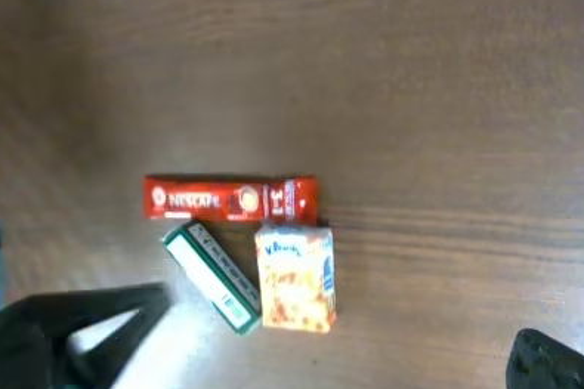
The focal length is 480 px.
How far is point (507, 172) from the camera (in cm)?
29.9
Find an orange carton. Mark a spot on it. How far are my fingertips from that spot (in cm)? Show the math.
Where the fingertips would meet: pixel (275, 352), depth ≈ 9.5 cm
Orange carton: pixel (296, 278), depth ≈ 34.3 cm
Ahead = object depth - fingertip depth = 34.3 - 9.5 = 24.8 cm
Right of the fingertips ≈ 1.4 cm
Down from the fingertips ≈ 3.9 cm
Distance = sqrt(ahead^2 + right^2 + down^2) = sqrt(24.8^2 + 1.4^2 + 3.9^2) = 25.1 cm
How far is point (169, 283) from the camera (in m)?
0.43
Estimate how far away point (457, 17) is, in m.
0.29
